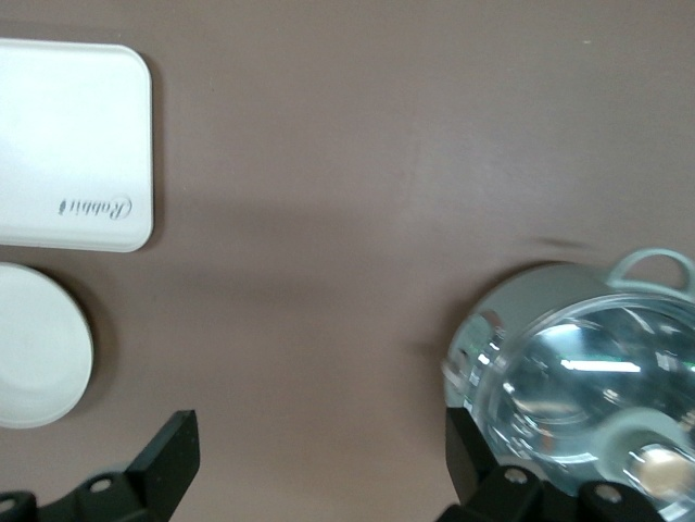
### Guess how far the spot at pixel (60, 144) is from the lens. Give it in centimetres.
The camera is 46.6 cm from the spot at pixel (60, 144).

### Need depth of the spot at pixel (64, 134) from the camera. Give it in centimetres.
46.4 cm or so.

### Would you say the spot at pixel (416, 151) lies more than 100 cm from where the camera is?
no

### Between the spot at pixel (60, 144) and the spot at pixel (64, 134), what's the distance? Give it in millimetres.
My estimate is 12 mm.

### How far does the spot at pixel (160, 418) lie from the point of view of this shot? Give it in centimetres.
51.8 cm or so.

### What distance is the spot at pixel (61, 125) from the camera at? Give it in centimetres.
46.2 cm from the camera.

